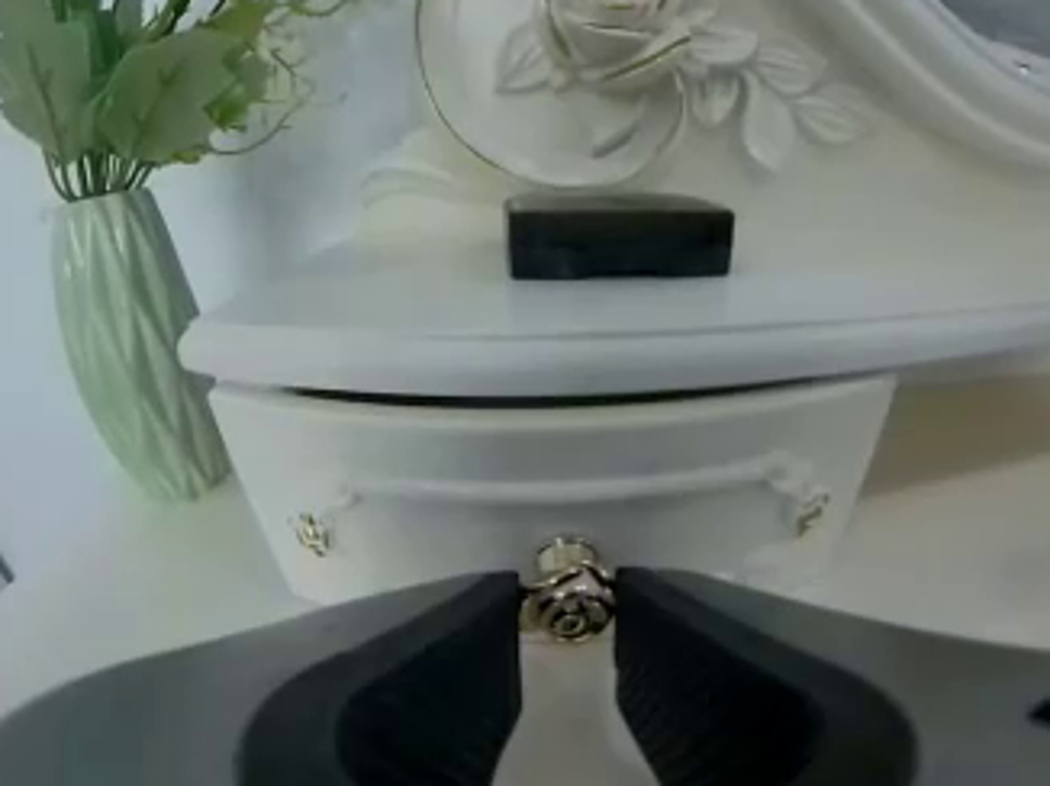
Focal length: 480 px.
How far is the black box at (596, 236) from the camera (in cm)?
13.0
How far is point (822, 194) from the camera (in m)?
0.215
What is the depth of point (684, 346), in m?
0.093
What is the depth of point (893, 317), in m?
0.100
